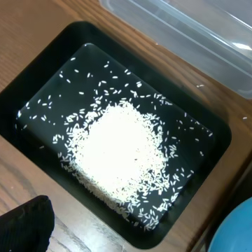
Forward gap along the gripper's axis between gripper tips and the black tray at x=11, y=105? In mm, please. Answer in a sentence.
The approach depth from the fingertips to the black tray at x=11, y=105 is about 216 millimeters.
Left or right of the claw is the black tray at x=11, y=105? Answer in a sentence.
Relative to the end effector, the black tray at x=11, y=105 falls on the left.
